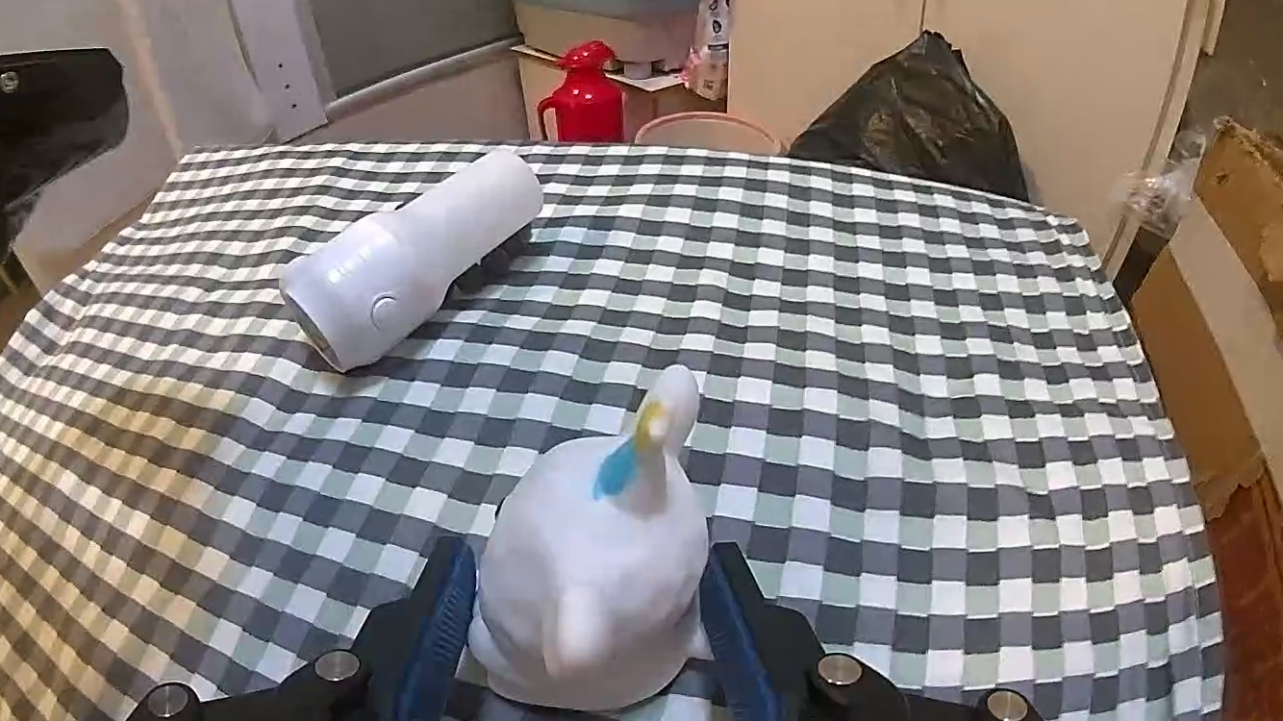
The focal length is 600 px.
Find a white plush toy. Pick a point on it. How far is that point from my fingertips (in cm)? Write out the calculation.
Where the fingertips would meet: at (593, 564), depth ≈ 12.9 cm
White plush toy: at (596, 546), depth ≈ 9.6 cm
Ahead = object depth − fingertip depth = 9.6 − 12.9 = -3.3 cm
Right of the fingertips ≈ 0.0 cm
Down from the fingertips ≈ -1.2 cm
Total distance = √(ahead² + right² + down²) = √((-3.3)² + 0.0² + (-1.2)²) = 3.5 cm
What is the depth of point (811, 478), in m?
0.15
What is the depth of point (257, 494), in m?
0.16
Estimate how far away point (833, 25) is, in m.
0.67
